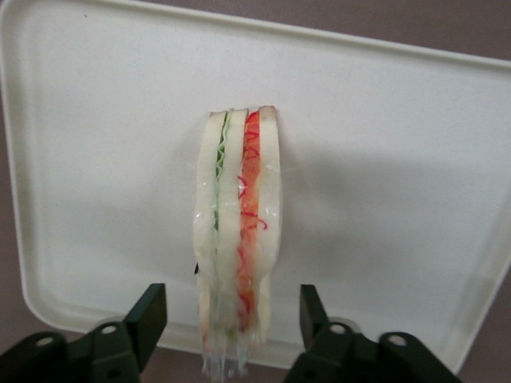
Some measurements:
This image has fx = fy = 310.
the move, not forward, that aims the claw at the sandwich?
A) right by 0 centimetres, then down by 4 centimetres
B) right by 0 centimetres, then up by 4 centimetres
B) right by 0 centimetres, then up by 4 centimetres
